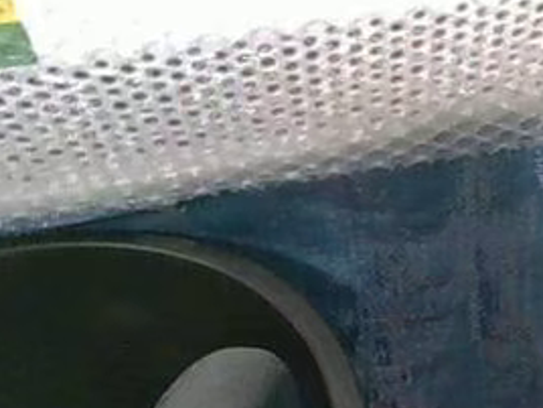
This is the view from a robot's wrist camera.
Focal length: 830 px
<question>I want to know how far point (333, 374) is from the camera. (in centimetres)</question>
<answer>Roughly 24.7 centimetres</answer>
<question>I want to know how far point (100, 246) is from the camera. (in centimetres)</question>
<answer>Roughly 36.4 centimetres</answer>
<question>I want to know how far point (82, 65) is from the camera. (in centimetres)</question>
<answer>Roughly 30.3 centimetres</answer>
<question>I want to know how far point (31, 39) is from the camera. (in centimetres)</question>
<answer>Roughly 29.7 centimetres</answer>
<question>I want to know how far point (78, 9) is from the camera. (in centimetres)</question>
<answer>Roughly 29.0 centimetres</answer>
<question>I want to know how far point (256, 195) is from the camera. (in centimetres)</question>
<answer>Roughly 36.4 centimetres</answer>
